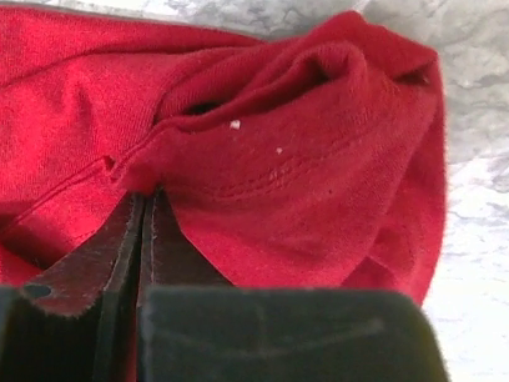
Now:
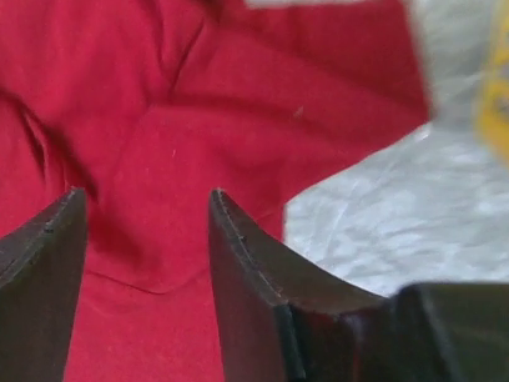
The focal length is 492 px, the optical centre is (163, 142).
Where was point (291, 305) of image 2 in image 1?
on the gripper
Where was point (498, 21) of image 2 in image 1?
out of view
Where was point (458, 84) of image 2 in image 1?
out of view
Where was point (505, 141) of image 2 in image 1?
out of view
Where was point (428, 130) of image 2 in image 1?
out of view
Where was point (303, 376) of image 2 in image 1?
on the gripper
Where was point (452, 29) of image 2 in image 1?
out of view
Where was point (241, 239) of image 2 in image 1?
on the gripper
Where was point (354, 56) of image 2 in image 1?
out of view
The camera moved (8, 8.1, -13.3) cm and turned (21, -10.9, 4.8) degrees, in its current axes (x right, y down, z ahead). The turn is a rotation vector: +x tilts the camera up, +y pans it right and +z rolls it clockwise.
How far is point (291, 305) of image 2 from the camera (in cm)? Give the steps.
In image 1: it moves with the camera, so can't triangulate
Depth ≈ 6.5 cm
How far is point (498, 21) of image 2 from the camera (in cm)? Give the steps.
In image 1: out of view, so can't triangulate
Depth ≈ 22.9 cm
